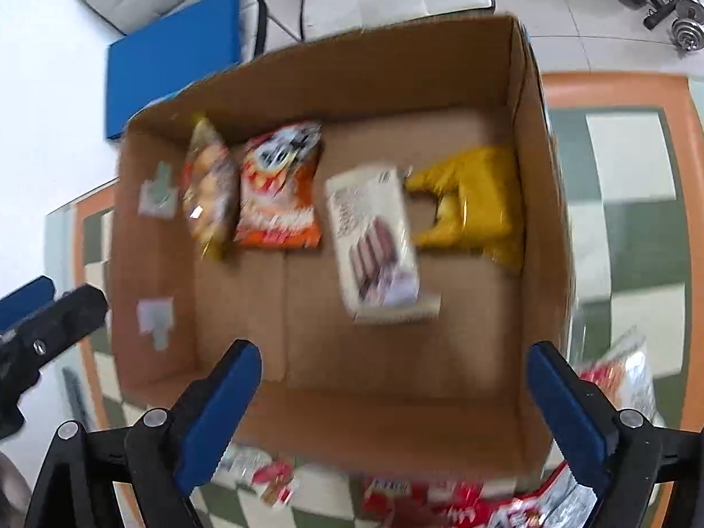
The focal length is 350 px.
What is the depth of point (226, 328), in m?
0.337
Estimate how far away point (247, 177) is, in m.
0.298
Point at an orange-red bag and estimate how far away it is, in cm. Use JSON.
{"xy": [281, 191], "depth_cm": 29.6}
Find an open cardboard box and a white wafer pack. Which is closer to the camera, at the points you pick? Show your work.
Open cardboard box: at (537, 179), depth ≈ 19.9 cm
White wafer pack: at (375, 242), depth ≈ 26.3 cm
Comparison: 19.9 < 26.3
Answer: open cardboard box
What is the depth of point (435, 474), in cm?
17.3
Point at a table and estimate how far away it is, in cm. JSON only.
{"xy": [651, 213], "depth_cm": 25.2}
